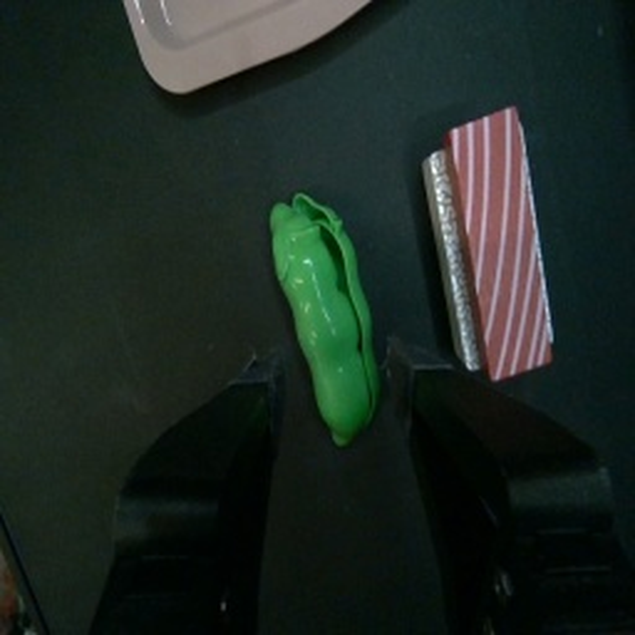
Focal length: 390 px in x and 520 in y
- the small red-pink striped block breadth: 2.9 cm
